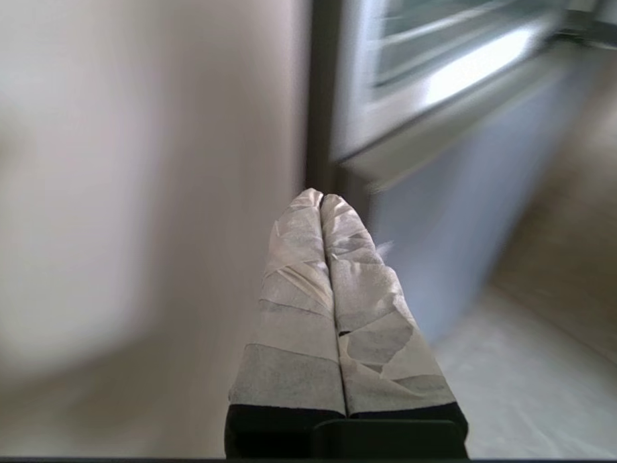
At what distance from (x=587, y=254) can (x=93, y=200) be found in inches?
60.80

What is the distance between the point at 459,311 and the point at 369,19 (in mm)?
961

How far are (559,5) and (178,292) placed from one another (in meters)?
0.740

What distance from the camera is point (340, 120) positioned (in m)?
0.436

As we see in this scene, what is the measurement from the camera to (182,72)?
0.970 ft

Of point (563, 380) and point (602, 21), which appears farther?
point (563, 380)

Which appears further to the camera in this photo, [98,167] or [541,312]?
[541,312]

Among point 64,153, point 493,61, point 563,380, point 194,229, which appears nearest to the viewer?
point 64,153

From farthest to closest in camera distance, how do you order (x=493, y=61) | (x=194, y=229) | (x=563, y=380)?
(x=563, y=380), (x=493, y=61), (x=194, y=229)

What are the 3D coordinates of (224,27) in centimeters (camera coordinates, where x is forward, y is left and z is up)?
(30.1, 5.9, 14.3)

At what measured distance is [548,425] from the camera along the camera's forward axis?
106.8 cm

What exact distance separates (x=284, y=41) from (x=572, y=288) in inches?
51.86

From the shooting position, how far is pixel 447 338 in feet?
3.980

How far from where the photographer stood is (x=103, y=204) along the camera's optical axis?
304 millimetres

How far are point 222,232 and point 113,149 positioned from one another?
0.491 ft

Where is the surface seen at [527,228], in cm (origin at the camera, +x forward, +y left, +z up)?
(150.7, -72.5, 1.1)

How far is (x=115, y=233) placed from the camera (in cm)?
32.3

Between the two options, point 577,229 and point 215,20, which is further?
point 577,229

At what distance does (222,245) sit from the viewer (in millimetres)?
427

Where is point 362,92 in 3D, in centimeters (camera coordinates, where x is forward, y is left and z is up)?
(44.6, -5.3, 14.1)

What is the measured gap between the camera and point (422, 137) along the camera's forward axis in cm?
52.3

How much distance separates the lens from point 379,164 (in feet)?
1.547

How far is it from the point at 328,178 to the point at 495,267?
107.9cm
